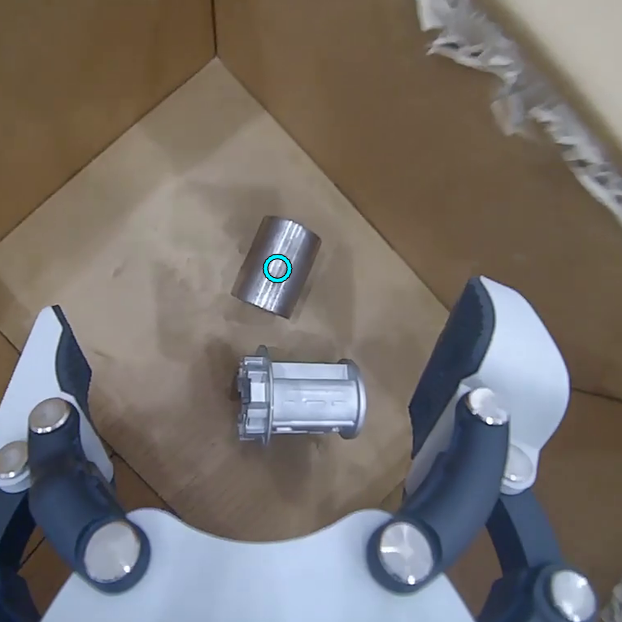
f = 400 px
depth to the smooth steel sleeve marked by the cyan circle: 21.9 cm
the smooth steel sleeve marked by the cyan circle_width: 3.7 cm
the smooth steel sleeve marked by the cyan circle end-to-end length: 5.2 cm
